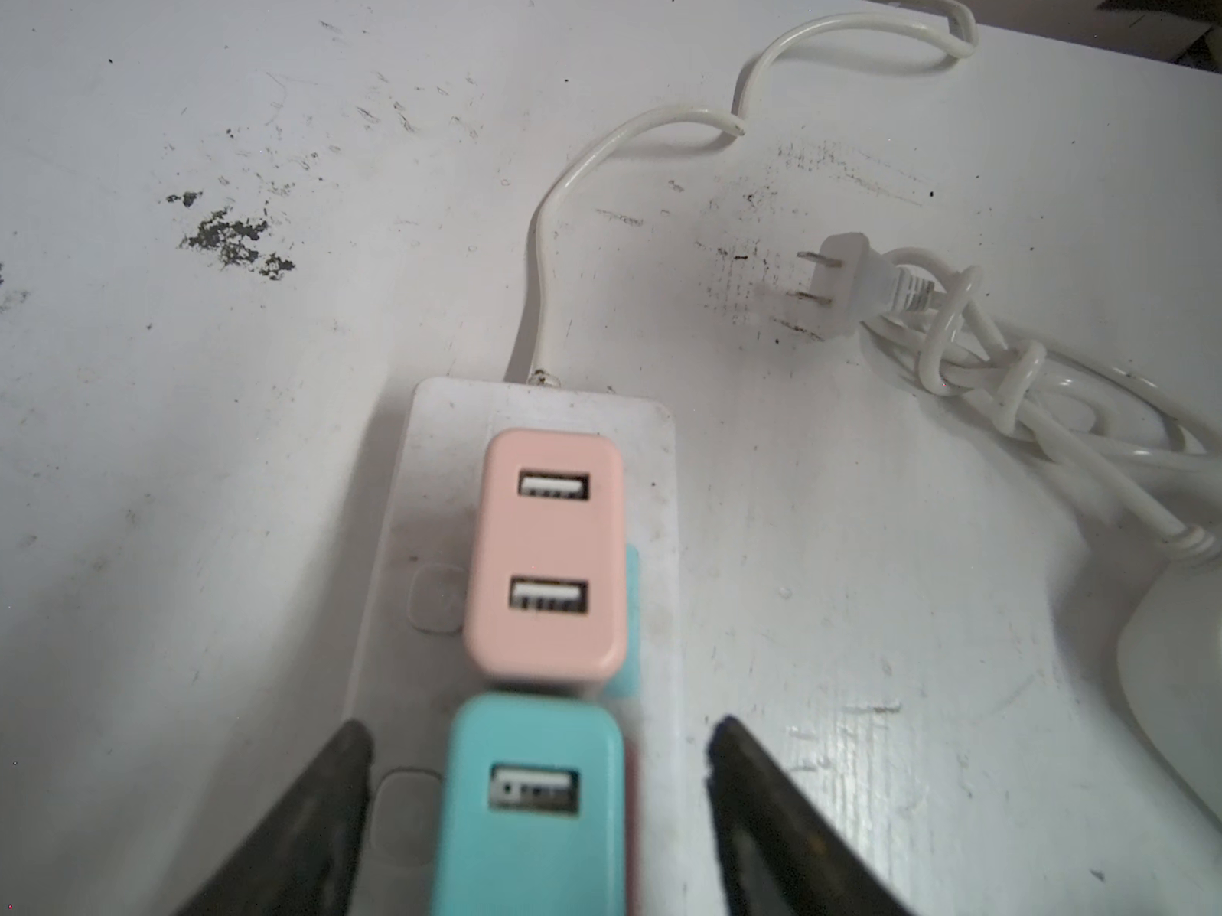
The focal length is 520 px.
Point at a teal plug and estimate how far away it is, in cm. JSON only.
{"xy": [531, 800], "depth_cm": 7.2}
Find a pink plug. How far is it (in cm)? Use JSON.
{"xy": [546, 555], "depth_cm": 8.5}
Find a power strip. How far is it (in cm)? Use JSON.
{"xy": [653, 507], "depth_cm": 13.9}
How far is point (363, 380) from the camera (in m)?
0.18
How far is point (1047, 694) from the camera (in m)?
0.15
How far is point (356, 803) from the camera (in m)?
0.09
